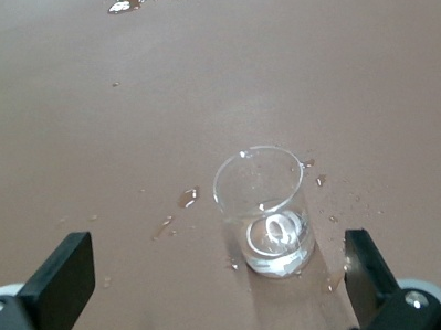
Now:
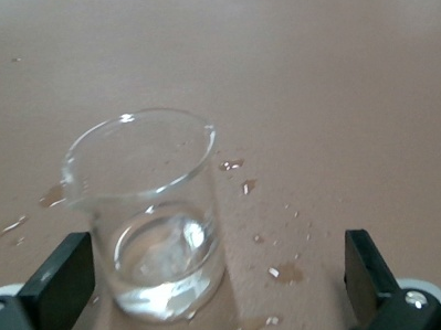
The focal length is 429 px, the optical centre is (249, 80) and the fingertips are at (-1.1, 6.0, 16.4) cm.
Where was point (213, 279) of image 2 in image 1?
[309, 250]
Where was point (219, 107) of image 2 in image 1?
[287, 115]
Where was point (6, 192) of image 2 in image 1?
[152, 199]
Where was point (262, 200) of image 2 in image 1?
[332, 190]
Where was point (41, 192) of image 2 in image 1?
[176, 196]
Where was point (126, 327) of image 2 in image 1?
[259, 281]
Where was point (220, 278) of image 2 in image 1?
[313, 248]
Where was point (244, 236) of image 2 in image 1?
[324, 218]
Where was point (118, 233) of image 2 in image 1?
[247, 225]
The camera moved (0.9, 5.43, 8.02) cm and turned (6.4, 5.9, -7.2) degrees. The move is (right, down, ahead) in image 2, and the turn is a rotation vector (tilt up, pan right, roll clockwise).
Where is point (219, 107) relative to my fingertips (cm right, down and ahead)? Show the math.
Match in image 1: (287, 115)
Lens distortion: small
Corrected for the turn = (287, 115) rotated by (-6.4, -5.9, 7.2) degrees = (235, 165)
Disparity in y = 165 - 107 = 58 px
Pixels from centre = 165 - 80 = 85 px
Depth = (focal length * move down - pixels from centre * move ahead) / disparity = (429 * 5.43 - 85 * 8.02) / 58 = (2329.47 - 681.7) / 58 = 1647.77 / 58 = 28.4 cm
Right of the camera = (x - centre x) * depth / focal length = (219 - 249) * 28.4 / 429 = -2.0 cm
Down from the camera = (y - centre y) * depth / focal length = (107 - 80) * 28.4 / 429 = 1.8 cm
From the fingertips = (right, down, depth) - fingertips = (-2.0, 1.8, 28.4) - (-1.1, 6.0, 16.4) = (-0.9, -4.2, 12.0) cm
Would the fingertips close on that exact spot? no
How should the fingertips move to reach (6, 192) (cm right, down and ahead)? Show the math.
Match in image 1: (152, 199)
Lens distortion: small
Corrected for the turn = (152, 199) rotated by (-6.4, -5.9, 7.2) degrees = (81, 240)
Disparity in x = 81 - 6 = 75 px
Pixels from centre = 81 - 249 = -168 px
Depth = (focal length * move right - pixels from centre * move ahead) / disparity = (429 * 0.9 - (-168) * 8.02) / 75 = (386.1 - (-1347.36)) / 75 = 1733.46 / 75 = 23.1 cm
Right of the camera: about -13.2 cm
Down from the camera: about 6.2 cm
From the fingertips = (right, down, depth) - fingertips = (-13.2, 6.2, 23.1) - (-1.1, 6.0, 16.4) = (-12.1, 0.2, 6.7) cm
Would the fingertips close on that exact spot? no
